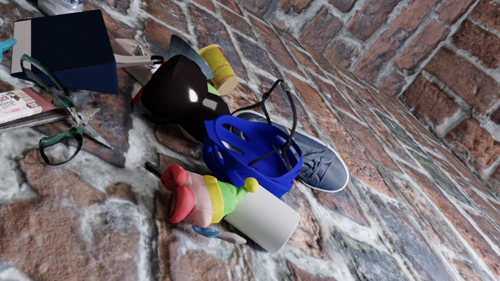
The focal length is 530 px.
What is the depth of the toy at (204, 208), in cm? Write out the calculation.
Opposite edges: (164, 170), (256, 191)
True size across the view ≈ 14.0 cm
Size in pixels = √((256 - 164)² + (191 - 170)²) = 94 px
Distance = focal length × true size / size in pixels = 530 × 14.0 / 94 = 78.9 cm
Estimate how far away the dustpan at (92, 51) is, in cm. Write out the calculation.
Opposite edges: (13, 38), (161, 58)
True size across the view ≈ 28.1 cm
Size in pixels = √((161 - 13)² + (58 - 38)²) = 149 px
Distance = focal length × true size / size in pixels = 530 × 28.1 / 149 = 100.0 cm
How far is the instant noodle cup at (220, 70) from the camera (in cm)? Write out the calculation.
Opposite edges: (205, 46), (230, 91)
True size across the view ≈ 13.7 cm
Size in pixels = √((230 - 205)² + (91 - 46)²) = 51 px
Distance = focal length × true size / size in pixels = 530 × 13.7 / 51 = 142.4 cm
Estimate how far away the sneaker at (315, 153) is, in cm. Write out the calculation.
Opposite edges: (234, 114), (345, 187)
True size across the view ≈ 28.8 cm
Size in pixels = √((345 - 234)² + (187 - 114)²) = 133 px
Distance = focal length × true size / size in pixels = 530 × 28.8 / 133 = 114.8 cm
